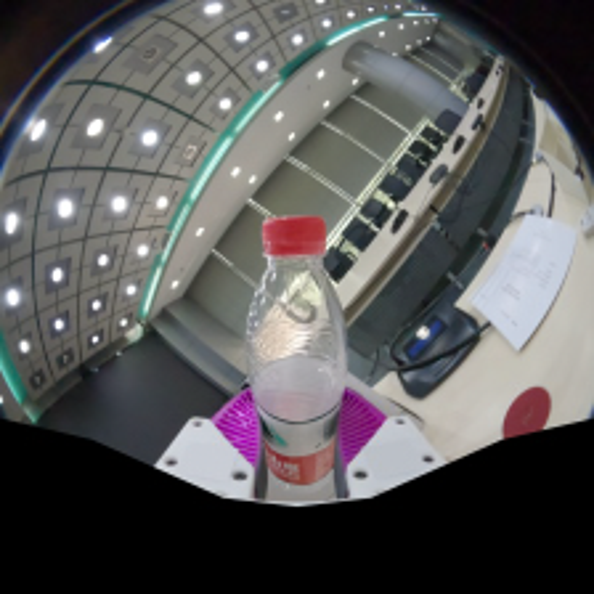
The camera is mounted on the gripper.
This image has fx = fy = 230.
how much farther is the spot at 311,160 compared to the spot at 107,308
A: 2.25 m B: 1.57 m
A: 2.25 m
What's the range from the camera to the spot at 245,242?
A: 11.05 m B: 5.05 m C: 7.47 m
B: 5.05 m
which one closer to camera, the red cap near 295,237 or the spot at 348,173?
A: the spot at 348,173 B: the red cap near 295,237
B: the red cap near 295,237
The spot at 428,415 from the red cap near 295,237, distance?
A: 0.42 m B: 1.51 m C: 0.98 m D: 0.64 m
A: 0.42 m
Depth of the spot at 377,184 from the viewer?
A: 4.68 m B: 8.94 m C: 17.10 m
A: 4.68 m
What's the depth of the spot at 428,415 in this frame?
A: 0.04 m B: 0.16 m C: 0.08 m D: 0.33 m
D: 0.33 m
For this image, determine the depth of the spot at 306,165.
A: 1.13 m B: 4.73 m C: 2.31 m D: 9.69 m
B: 4.73 m
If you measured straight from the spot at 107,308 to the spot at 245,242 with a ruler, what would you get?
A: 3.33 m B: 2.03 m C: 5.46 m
A: 3.33 m
